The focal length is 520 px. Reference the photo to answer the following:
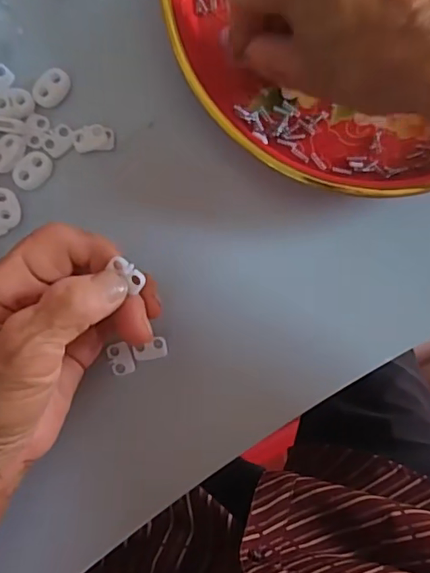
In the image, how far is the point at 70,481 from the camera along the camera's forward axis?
293 millimetres

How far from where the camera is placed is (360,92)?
0.738 feet

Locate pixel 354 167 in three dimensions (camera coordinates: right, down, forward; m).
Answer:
(0.082, -0.064, 0.303)

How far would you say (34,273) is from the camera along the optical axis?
0.249 meters

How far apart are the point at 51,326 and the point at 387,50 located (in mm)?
172

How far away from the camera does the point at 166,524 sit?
1.442 feet

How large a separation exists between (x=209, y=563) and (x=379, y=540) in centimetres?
13.9

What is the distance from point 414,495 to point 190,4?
1.291 ft

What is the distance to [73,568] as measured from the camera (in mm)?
284

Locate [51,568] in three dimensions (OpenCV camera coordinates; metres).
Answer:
(-0.089, 0.159, 0.285)

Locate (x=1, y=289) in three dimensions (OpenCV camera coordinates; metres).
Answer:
(-0.090, 0.005, 0.243)

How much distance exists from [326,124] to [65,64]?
14.8 centimetres

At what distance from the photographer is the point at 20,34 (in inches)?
12.67

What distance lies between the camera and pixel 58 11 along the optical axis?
0.325 meters

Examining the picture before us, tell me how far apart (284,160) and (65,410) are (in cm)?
17.9

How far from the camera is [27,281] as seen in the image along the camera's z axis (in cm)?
24.8

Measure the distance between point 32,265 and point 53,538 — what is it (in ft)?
0.503

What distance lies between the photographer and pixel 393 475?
1.404 feet
